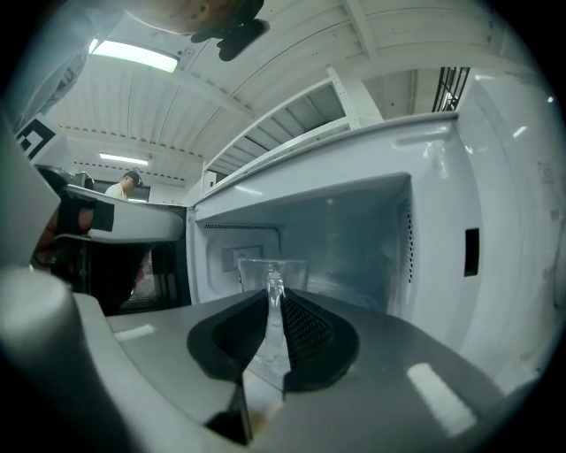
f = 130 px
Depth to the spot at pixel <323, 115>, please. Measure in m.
roughly 0.93 meters
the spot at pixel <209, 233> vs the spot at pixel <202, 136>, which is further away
the spot at pixel <202, 136>
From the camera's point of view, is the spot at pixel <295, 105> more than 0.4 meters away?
yes
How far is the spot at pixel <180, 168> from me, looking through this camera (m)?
roughly 3.21 meters
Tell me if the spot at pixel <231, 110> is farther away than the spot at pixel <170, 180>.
no
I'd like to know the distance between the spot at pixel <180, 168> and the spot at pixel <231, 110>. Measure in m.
roughly 2.76 meters
